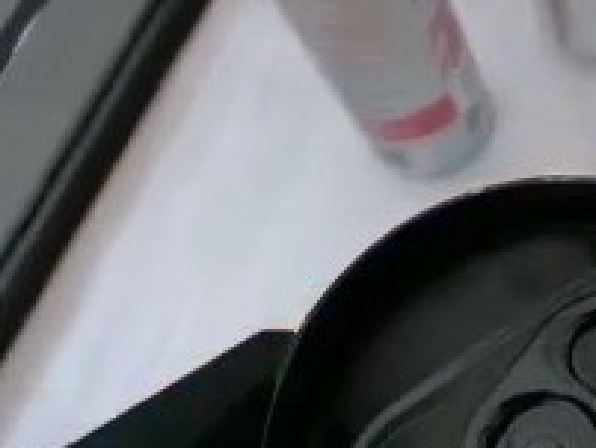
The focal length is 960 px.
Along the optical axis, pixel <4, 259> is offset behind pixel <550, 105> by 68 mm.
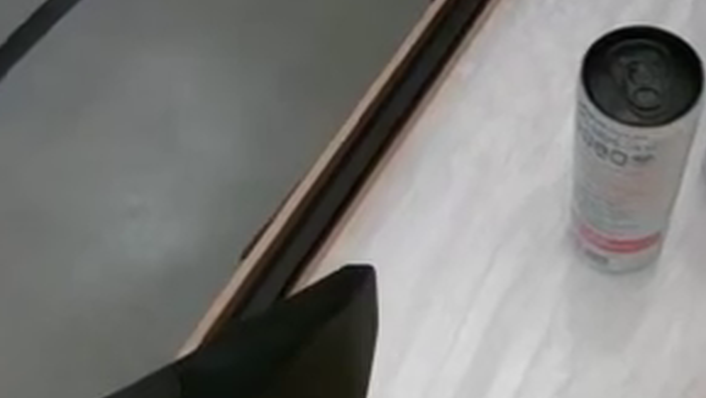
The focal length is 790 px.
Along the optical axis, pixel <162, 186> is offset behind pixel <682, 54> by 1322 mm.
